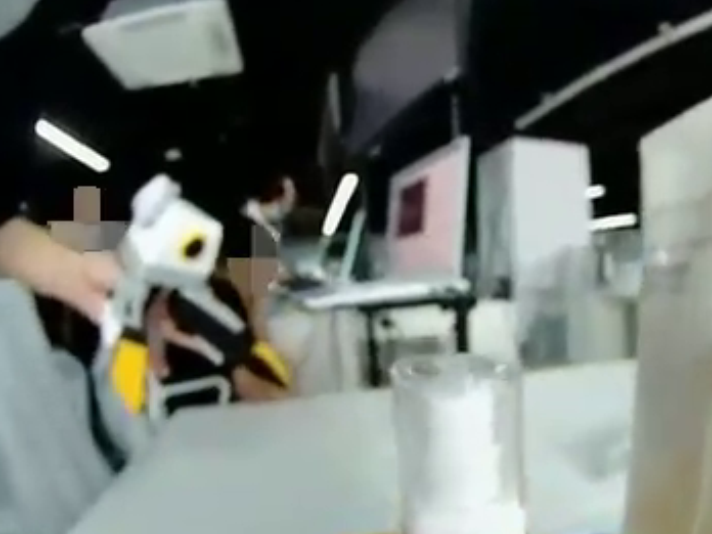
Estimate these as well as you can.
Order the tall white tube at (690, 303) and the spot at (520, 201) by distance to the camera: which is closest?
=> The tall white tube at (690, 303) is nearer.
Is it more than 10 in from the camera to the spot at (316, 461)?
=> Yes.
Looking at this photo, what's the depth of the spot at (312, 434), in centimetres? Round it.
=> Depth: 40 cm.
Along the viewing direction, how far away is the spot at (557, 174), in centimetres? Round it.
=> 443 cm from the camera.
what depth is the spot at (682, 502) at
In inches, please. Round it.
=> The camera is 3 in from the spot at (682, 502).
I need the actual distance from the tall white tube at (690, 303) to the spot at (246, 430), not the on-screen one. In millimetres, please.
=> Close to 432 mm.
